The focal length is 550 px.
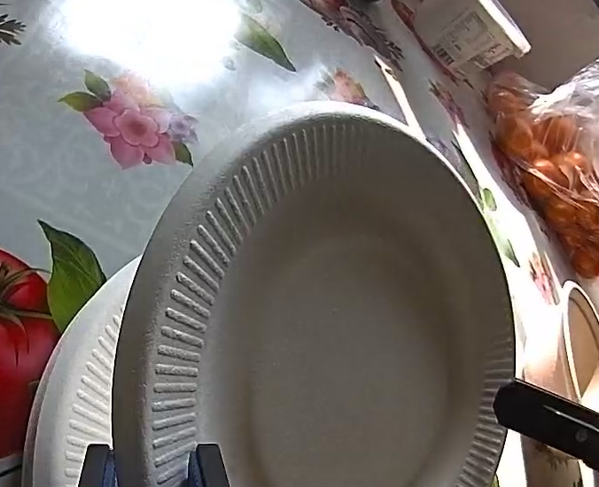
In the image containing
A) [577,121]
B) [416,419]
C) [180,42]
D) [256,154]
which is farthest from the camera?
[577,121]

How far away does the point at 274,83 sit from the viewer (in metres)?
0.296

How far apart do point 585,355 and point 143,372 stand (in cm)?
37.9

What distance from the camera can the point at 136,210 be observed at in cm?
19.3

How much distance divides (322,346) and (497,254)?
92mm

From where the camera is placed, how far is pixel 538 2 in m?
0.672

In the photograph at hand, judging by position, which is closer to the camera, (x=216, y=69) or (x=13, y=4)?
(x=13, y=4)

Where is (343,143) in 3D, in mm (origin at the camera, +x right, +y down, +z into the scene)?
(14, -30, 164)

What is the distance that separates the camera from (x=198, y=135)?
235 millimetres

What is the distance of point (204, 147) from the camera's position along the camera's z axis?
9.18 inches

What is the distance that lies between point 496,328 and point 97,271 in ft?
0.515

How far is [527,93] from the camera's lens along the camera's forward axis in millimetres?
576

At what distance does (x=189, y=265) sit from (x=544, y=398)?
153mm

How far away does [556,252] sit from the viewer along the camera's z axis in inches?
20.98

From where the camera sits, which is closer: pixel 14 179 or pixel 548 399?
pixel 14 179

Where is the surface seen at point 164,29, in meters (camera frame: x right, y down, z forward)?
(-0.062, -0.111, 0.258)

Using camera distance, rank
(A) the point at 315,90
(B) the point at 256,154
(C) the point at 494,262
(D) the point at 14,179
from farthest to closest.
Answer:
1. (A) the point at 315,90
2. (C) the point at 494,262
3. (D) the point at 14,179
4. (B) the point at 256,154

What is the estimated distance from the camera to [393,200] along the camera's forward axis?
0.185m

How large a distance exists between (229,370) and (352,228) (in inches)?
2.50

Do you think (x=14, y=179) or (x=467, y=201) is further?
(x=467, y=201)

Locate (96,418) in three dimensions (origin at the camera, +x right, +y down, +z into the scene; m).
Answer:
(-0.053, 0.047, 0.132)

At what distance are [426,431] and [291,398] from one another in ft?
0.223

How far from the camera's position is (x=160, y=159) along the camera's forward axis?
213 millimetres
